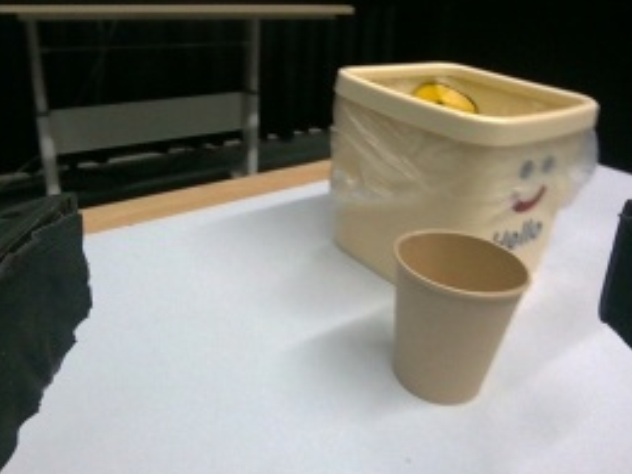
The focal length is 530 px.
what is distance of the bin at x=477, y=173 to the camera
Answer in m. 0.344 meters
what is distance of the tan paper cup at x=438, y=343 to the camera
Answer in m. 0.284 meters
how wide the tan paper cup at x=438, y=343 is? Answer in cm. 6.0 centimeters
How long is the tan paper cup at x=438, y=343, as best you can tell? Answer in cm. 9.8 centimeters
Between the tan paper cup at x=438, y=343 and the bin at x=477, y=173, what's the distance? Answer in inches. 4.7 inches
